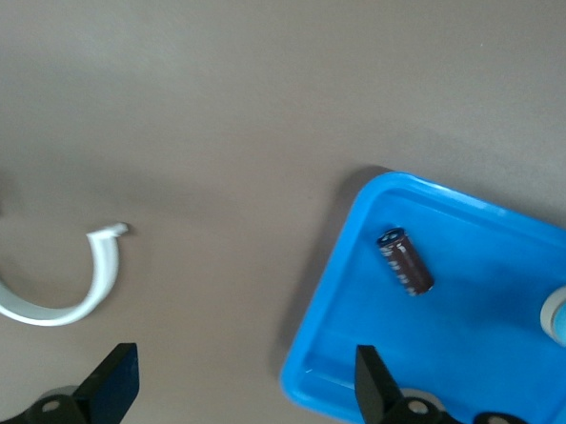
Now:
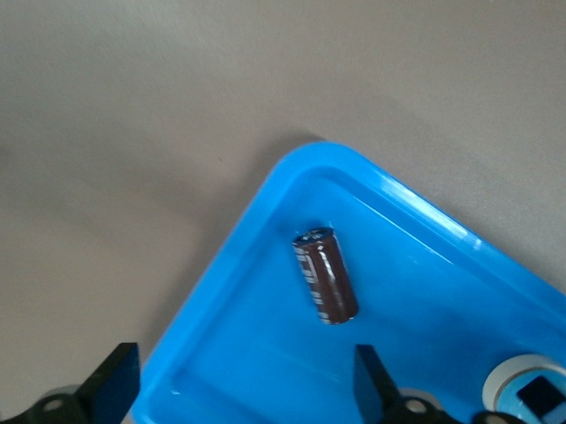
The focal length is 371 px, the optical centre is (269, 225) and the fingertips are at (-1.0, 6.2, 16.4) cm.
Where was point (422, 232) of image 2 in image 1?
[465, 215]
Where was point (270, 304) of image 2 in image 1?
[367, 291]
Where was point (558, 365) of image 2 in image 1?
out of view
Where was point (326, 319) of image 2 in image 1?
[413, 292]
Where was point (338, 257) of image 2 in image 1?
[411, 247]
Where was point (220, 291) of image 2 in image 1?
[336, 290]
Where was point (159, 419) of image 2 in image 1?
[304, 391]
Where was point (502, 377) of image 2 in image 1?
[553, 305]
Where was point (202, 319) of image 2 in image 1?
[325, 313]
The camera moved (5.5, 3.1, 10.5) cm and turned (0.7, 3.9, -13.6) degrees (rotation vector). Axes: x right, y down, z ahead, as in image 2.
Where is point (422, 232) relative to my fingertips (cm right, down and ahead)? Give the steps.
Same point in image 1: (465, 215)
Lens distortion: small
Without the rotation = (465, 215) rotated by (-0.7, -3.9, 13.6) degrees = (431, 262)
Disparity in y = 262 - 232 = 30 px
Pixels from centre = 262 - 225 = 37 px
Depth = (focal length * move down - pixels from centre * move ahead) / disparity = (371 * 3.1 - 37 * 10.5) / 30 = (1150.1 - 388.5) / 30 = 761.6 / 30 = 25.4 cm
Right of the camera = (x - centre x) * depth / focal length = (422 - 269) * 25.4 / 371 = 10.5 cm
Down from the camera = (y - centre y) * depth / focal length = (232 - 225) * 25.4 / 371 = 0.5 cm
From the fingertips = (right, down, depth) - fingertips = (10.5, 0.5, 25.4) - (-1.0, 6.2, 16.4) = (11.5, -5.7, 9.0) cm
Between the fingers? no
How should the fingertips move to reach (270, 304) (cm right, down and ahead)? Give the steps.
Same point in image 1: (367, 291)
Lens distortion: small
Without the rotation = (367, 291) rotated by (-0.7, -3.9, 13.6) degrees = (322, 313)
Disparity in x = 322 - 270 = 52 px
Pixels from centre = 322 - 269 = 53 px
Depth = (focal length * move right - pixels from centre * move ahead) / disparity = (371 * 5.5 - 53 * 10.5) / 52 = (2040.5 - 556.5) / 52 = 1484 / 52 = 28.5 cm
Right of the camera = (x - centre x) * depth / focal length = (270 - 269) * 28.5 / 371 = 0.1 cm
Down from the camera = (y - centre y) * depth / focal length = (304 - 225) * 28.5 / 371 = 6.1 cm
From the fingertips = (right, down, depth) - fingertips = (0.1, 6.1, 28.5) - (-1.0, 6.2, 16.4) = (1.1, -0.1, 12.1) cm
Between the fingers? no
